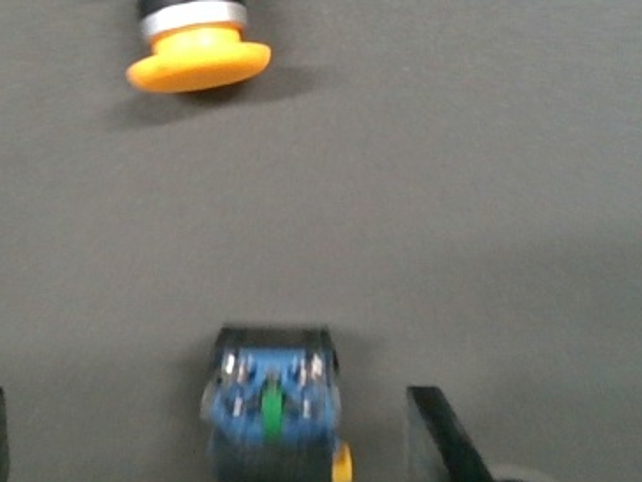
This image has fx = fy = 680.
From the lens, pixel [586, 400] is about 21.6 cm away.
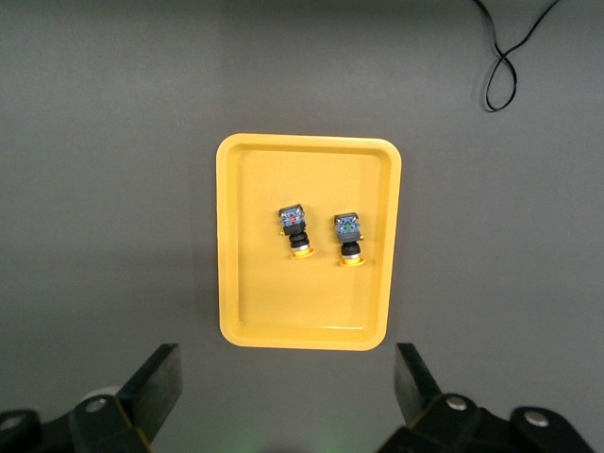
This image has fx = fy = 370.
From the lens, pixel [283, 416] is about 65.0 cm away.
